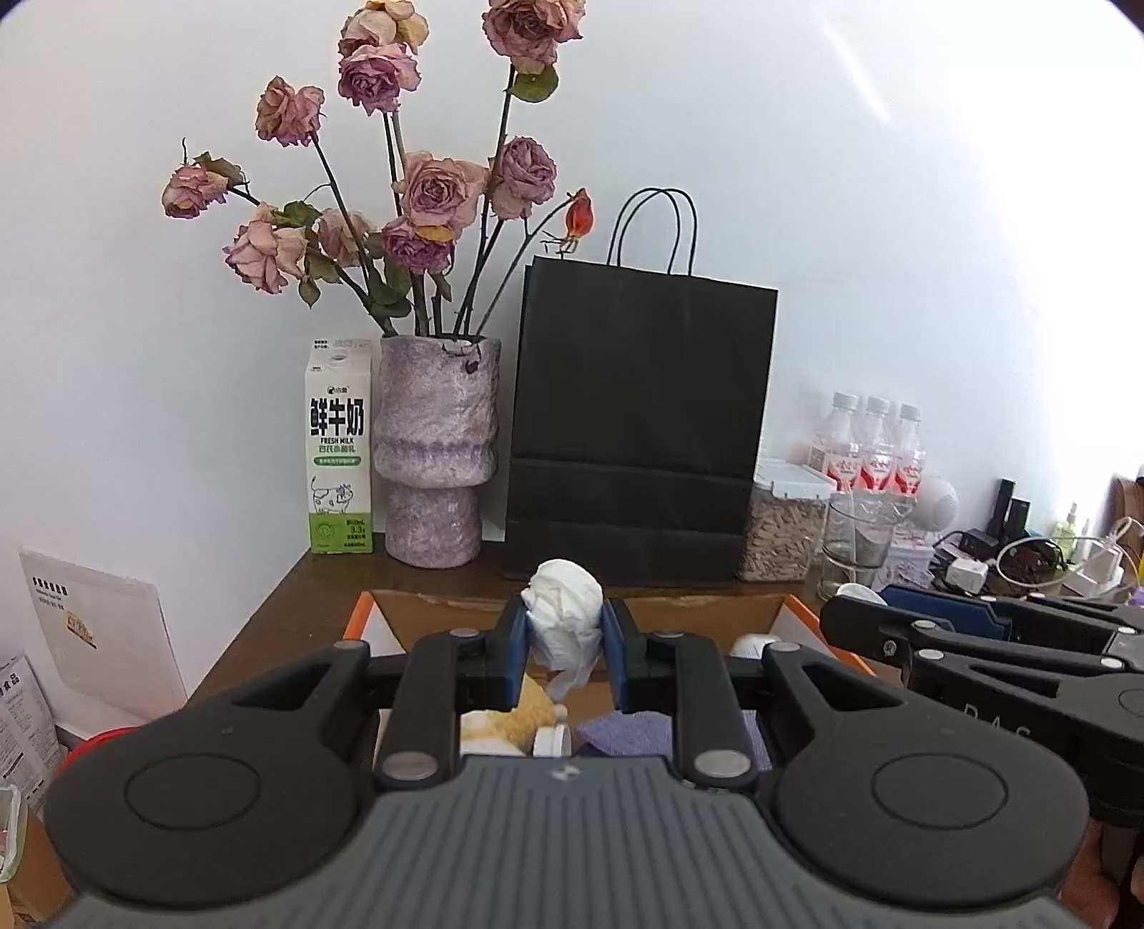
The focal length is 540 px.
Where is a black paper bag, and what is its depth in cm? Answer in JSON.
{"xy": [637, 428], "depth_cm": 53.1}
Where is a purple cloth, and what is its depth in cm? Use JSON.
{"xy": [629, 733], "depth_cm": 28.6}
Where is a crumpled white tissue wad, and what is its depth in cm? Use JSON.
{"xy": [565, 608], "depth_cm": 13.0}
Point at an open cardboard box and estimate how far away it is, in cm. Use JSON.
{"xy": [437, 608], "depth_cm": 36.3}
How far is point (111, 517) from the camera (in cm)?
62.3
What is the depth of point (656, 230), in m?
0.566
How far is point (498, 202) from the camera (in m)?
0.406
